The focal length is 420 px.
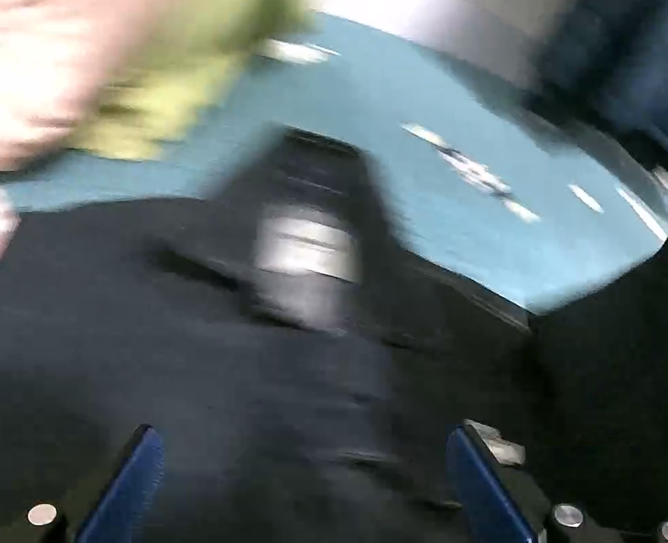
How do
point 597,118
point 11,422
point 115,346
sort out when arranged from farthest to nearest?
1. point 597,118
2. point 115,346
3. point 11,422

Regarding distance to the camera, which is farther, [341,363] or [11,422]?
[341,363]

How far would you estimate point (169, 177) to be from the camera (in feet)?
1.01

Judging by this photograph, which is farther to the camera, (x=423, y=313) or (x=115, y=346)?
(x=423, y=313)

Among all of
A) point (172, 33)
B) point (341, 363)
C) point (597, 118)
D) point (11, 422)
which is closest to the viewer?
point (11, 422)

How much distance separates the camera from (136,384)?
0.19 m

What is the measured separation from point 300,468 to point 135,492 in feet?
0.41

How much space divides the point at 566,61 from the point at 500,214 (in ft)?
1.01

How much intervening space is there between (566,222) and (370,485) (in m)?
0.43

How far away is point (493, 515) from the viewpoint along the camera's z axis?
2.95 inches

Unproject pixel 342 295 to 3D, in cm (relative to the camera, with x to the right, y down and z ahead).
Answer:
(0.5, 1.5, 26.2)

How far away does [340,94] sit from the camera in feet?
1.58

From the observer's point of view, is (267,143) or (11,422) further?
(267,143)

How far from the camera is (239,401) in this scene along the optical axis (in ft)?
0.66

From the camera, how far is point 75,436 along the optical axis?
0.16m

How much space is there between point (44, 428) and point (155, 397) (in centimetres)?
6.1

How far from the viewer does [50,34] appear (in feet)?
0.60

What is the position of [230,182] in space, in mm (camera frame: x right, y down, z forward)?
(-66, -59, 259)

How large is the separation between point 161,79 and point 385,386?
298 millimetres

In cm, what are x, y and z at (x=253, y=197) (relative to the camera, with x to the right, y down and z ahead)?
(-5.3, -5.0, 27.0)

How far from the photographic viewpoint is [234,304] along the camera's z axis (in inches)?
9.25

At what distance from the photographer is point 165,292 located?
0.744ft

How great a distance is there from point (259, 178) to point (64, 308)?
0.15 meters
